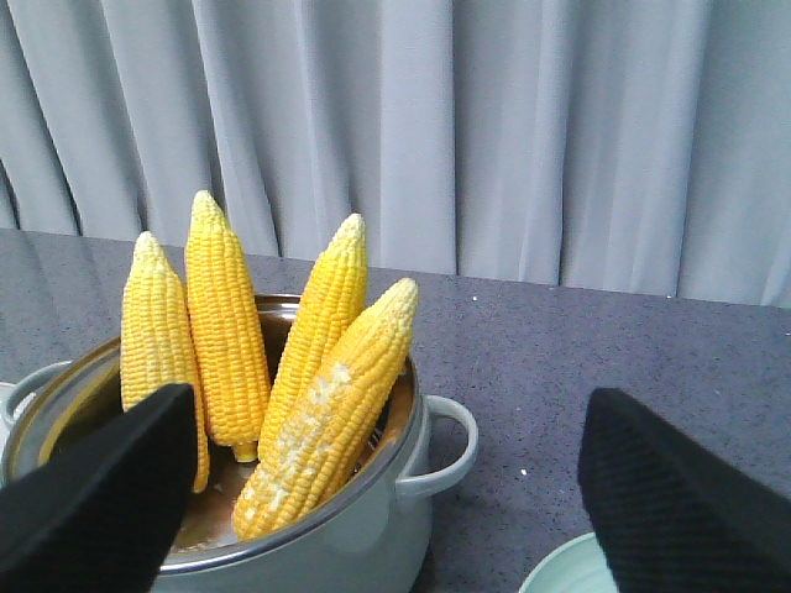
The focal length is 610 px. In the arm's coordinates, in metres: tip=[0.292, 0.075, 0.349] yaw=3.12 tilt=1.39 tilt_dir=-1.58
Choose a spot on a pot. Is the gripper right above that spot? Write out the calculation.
Pot: pixel (363, 542)
Where the gripper would land: below the image
Error right in the image ≈ -0.023 m
Error up in the image ≈ 0.108 m
Image right, in the arm's axes = (cos(yaw), sin(yaw)) = (cos(3.12), sin(3.12)) = (-1.000, 0.022)
Image up, in the arm's axes = (-sin(yaw), cos(yaw)) = (-0.022, -1.000)
Move = error right * image right + error up * image up = -0.023 * (-1.000, 0.022) + 0.108 * (-0.022, -1.000) = (0.021, -0.109) m
Target = tip + move = (0.292, 0.075) + (0.021, -0.109) = (0.313, -0.034) m
Length of the move = sqrt(0.021^2 + (-0.109)^2) = 0.111 m
Lined up (within 0.02 m)? 0.111 >= 0.02, so no
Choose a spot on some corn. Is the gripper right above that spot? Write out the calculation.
Corn: pixel (157, 352)
Where the gripper would land: below the image
Error right in the image ≈ -0.160 m
Error up in the image ≈ 0.229 m
Image right, in the arm's axes = (cos(yaw), sin(yaw)) = (cos(3.12), sin(3.12)) = (-1.000, 0.022)
Image up, in the arm's axes = (-sin(yaw), cos(yaw)) = (-0.022, -1.000)
Move = error right * image right + error up * image up = -0.160 * (-1.000, 0.022) + 0.229 * (-0.022, -1.000) = (0.155, -0.233) m
Target = tip + move = (0.292, 0.075) + (0.155, -0.233) = (0.447, -0.158) m
Length of the move = sqrt(0.155^2 + (-0.233)^2) = 0.280 m
Lined up (within 0.02 m)? 0.280 >= 0.02, so no
